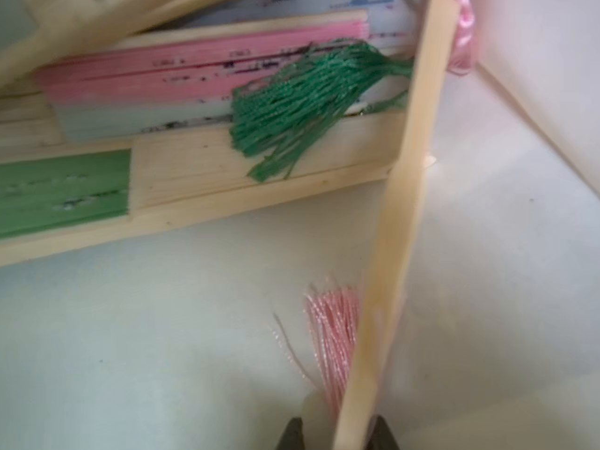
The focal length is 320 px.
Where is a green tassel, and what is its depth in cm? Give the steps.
Position in the image: (288, 106)
Edges: (239, 150), (369, 44)
Apparent span = √((369 − 239)² + (150 − 44)²) = 168 px
True span ≈ 5.6 cm
Depth = focal length × true span / apparent span = 320 × 5.6 / 168 = 10.7 cm
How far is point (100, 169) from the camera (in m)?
0.102
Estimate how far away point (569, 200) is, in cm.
10.9
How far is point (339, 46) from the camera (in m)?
0.107
